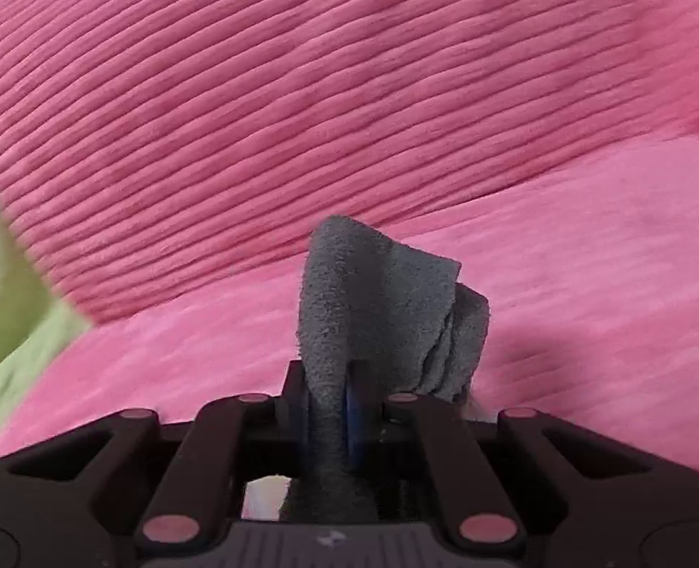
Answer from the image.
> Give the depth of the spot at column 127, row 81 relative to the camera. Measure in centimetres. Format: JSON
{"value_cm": 44.8}
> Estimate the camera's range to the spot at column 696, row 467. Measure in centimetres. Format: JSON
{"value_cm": 17.9}
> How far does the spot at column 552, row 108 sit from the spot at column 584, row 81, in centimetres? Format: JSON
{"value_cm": 4.3}
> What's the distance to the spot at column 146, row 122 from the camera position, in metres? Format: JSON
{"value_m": 0.465}
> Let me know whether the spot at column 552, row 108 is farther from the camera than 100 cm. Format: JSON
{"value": false}
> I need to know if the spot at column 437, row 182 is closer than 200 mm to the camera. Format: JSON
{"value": false}
